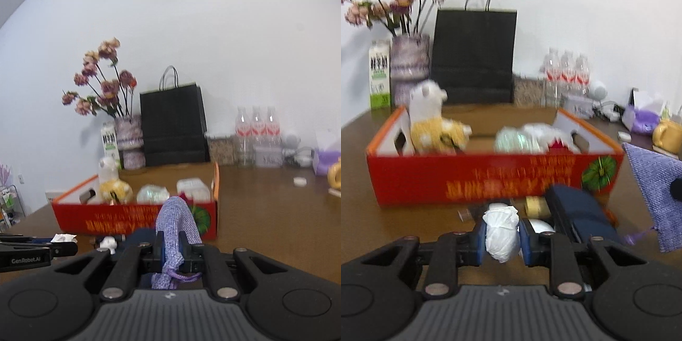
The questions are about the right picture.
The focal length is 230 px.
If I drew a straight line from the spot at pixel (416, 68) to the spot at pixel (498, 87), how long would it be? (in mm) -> ~271 mm
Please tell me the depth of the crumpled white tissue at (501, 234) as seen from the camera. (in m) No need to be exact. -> Roughly 0.14 m from the viewpoint.
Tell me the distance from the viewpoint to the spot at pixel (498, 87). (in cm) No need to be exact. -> It's 68 cm away.
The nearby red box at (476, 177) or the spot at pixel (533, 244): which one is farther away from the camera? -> The farther one is the nearby red box at (476, 177).
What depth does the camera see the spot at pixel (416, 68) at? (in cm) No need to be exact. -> 60 cm or so.
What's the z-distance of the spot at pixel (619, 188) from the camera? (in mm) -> Its depth is about 344 mm.
